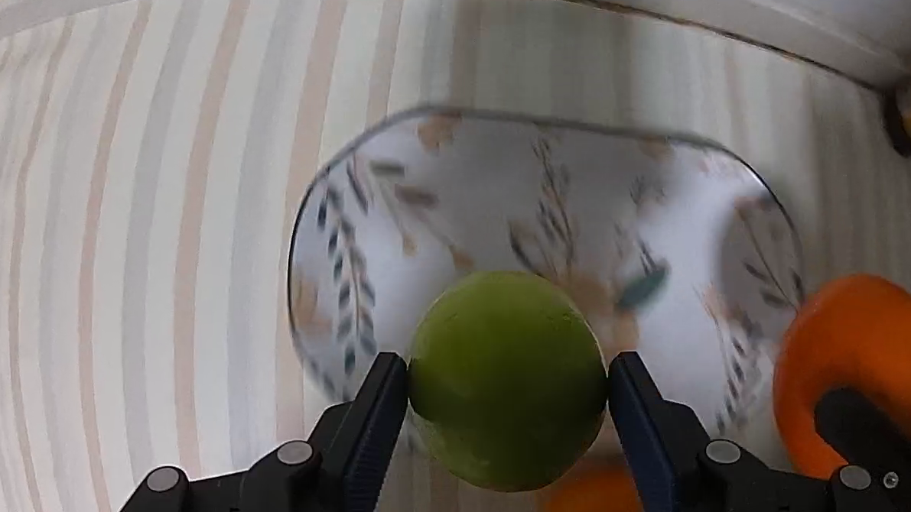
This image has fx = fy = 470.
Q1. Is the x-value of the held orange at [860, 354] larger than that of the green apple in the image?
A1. Yes

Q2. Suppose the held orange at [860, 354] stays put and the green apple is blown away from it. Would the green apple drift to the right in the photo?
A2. No

